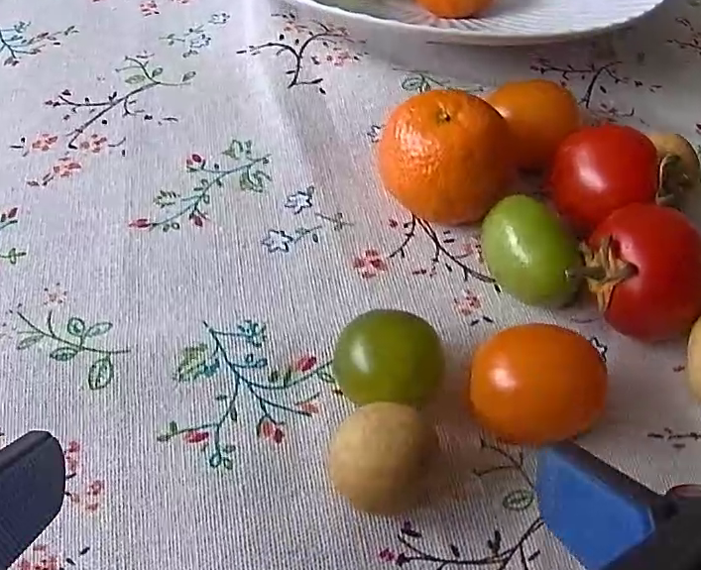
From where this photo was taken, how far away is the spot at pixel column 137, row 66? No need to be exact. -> Approximately 0.28 metres.
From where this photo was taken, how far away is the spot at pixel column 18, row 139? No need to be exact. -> Approximately 0.25 metres.
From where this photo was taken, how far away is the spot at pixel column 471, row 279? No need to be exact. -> Approximately 0.22 metres.
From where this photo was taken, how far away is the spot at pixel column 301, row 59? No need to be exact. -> Approximately 0.28 metres.
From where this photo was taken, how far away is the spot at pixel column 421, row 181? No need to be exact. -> Approximately 0.21 metres.
